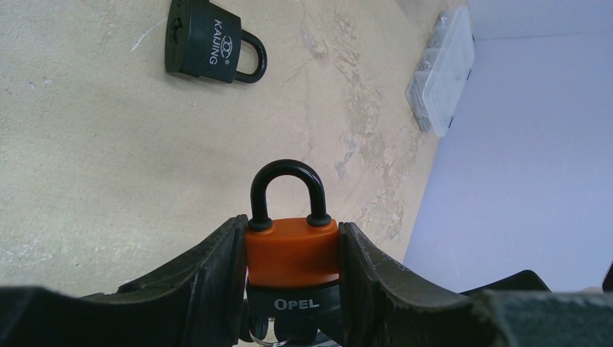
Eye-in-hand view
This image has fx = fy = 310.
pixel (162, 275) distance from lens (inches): 3.2
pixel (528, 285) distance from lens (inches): 6.7
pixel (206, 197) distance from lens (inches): 11.0
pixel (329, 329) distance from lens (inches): 6.2
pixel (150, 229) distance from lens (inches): 9.7
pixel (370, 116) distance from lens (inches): 18.2
